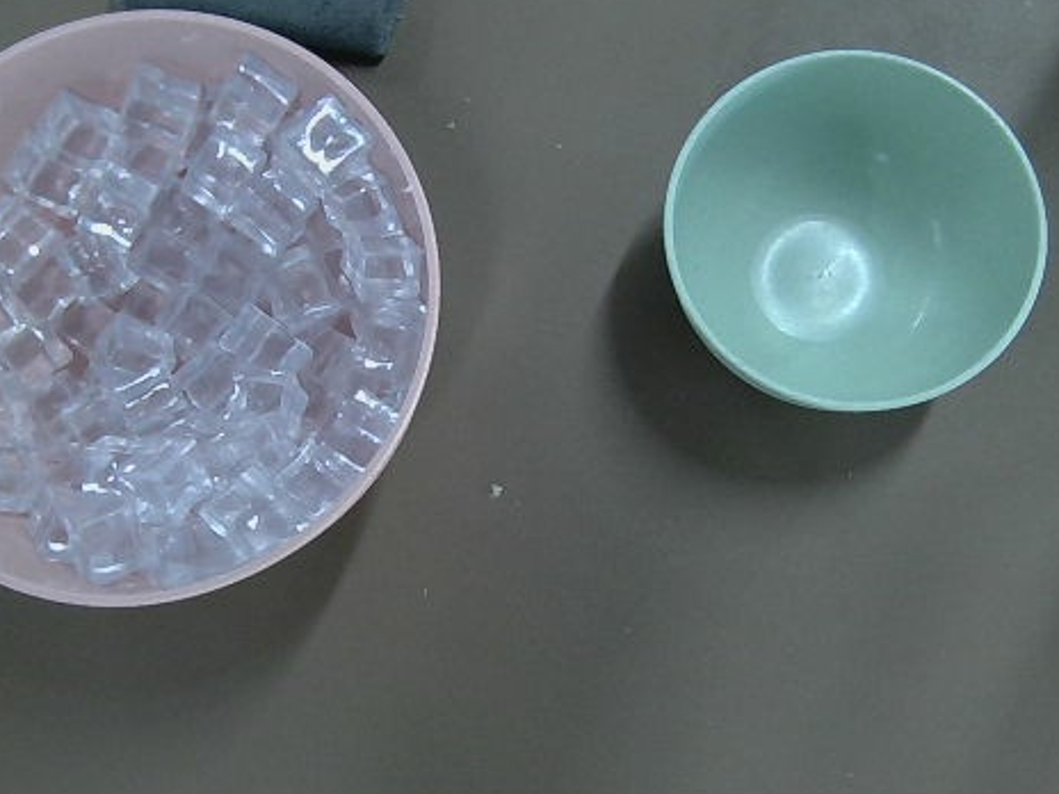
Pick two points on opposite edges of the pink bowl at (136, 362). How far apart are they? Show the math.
Physical span: about 19.6 cm
Edge pixels: (136, 12), (136, 605)
Span in pixels = 605 - 12 = 593 px
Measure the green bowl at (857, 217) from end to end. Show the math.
Physical span: about 13.3 cm
Edge pixels: (665, 230), (1046, 230)
Span in pixels = 1046 - 665 = 381 px
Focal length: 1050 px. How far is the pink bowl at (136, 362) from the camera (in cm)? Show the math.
Distance = focal length * physical span / span in pixels = 1050 * 19.6 / 593 = 34.7 cm
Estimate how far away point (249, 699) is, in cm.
41.1
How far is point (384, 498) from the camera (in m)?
0.42
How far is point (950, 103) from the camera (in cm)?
38.1
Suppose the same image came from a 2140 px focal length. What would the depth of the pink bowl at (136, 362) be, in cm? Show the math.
Distance = focal length * physical span / span in pixels = 2140 * 19.6 / 593 = 70.7 cm
